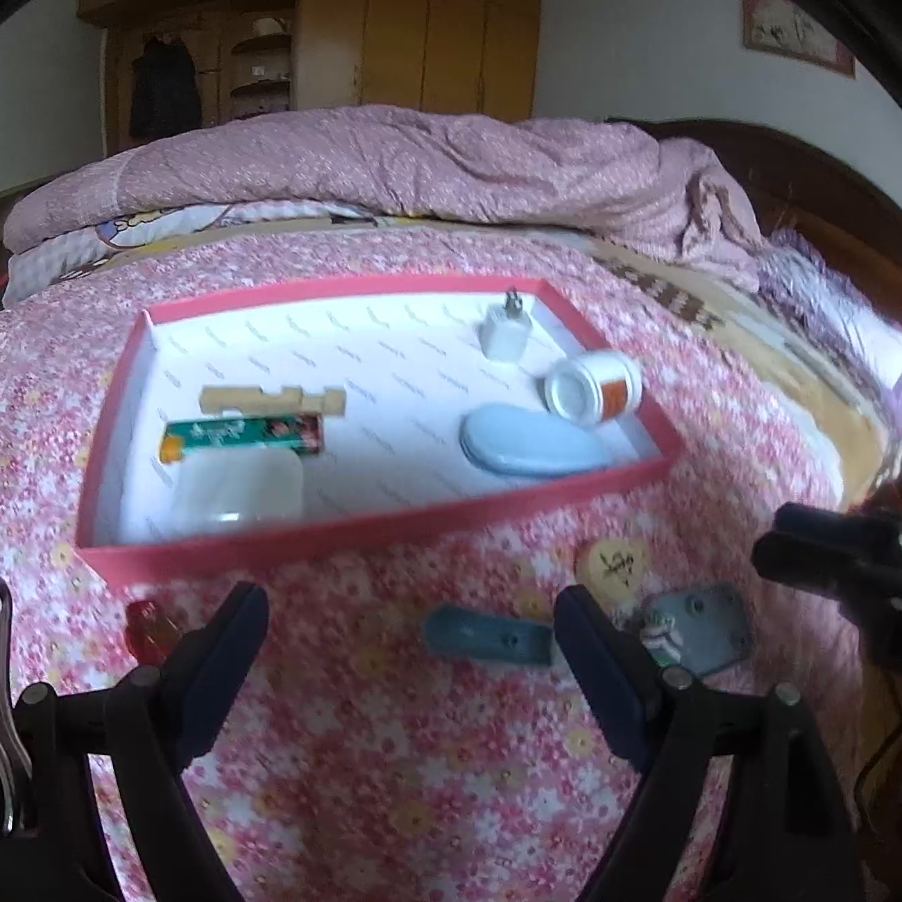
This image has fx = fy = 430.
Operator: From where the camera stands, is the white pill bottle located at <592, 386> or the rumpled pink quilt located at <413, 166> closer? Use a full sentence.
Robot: From the camera's viewpoint, the closer of the white pill bottle located at <592, 386> and the rumpled pink quilt located at <413, 166> is the white pill bottle.
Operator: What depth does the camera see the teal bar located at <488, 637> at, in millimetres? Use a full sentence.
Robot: The teal bar located at <488, 637> lies at roughly 137 mm from the camera.
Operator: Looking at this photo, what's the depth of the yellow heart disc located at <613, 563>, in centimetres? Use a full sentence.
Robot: The yellow heart disc located at <613, 563> lies at roughly 16.6 cm from the camera.
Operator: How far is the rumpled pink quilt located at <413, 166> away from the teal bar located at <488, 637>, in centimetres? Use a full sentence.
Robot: The vector from the rumpled pink quilt located at <413, 166> to the teal bar located at <488, 637> has a length of 76.1 cm.
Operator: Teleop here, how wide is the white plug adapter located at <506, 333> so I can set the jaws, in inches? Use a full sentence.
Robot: The real width of the white plug adapter located at <506, 333> is roughly 1.2 in.
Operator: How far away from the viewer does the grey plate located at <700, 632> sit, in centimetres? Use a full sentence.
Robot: From the lens, the grey plate located at <700, 632> is about 15.4 cm away.
